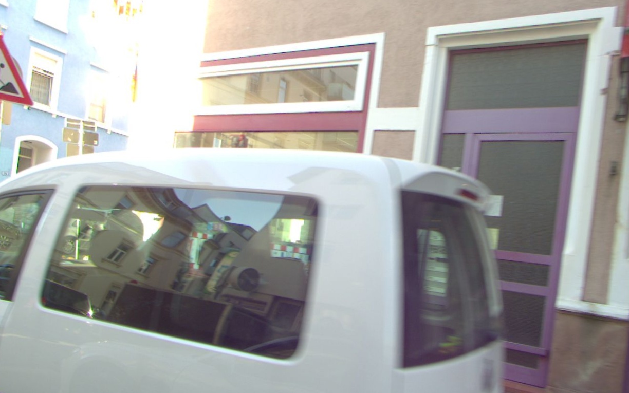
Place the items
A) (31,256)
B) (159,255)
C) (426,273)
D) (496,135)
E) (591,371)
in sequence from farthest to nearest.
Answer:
(496,135) > (591,371) > (31,256) > (159,255) > (426,273)

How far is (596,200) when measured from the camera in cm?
466

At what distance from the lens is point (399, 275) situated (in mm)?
1525

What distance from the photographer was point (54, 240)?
2.21m

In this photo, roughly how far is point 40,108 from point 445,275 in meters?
22.4

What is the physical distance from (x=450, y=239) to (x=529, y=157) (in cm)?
381

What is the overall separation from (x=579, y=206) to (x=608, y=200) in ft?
0.81

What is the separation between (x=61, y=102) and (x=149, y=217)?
22080mm

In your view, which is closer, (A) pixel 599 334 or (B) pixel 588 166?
(A) pixel 599 334

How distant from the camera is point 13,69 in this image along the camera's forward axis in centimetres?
650

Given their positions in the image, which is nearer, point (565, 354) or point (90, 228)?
point (90, 228)

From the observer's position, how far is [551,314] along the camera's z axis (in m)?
4.87

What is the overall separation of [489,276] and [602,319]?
10.3ft

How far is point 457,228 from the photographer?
2.14 m

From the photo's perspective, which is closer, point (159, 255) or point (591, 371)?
point (159, 255)

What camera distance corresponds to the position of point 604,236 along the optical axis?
460 cm

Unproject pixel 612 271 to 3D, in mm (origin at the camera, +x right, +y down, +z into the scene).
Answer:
(2697, 657, 4512)

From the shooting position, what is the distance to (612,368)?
14.4ft

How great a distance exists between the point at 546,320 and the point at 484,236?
10.7ft

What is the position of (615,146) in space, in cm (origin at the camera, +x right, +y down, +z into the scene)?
(275, -43, 466)

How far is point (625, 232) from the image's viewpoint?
4.51 meters

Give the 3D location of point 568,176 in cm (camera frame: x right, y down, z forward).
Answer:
(249, -17, 498)

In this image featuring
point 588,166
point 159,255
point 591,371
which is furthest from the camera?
point 588,166
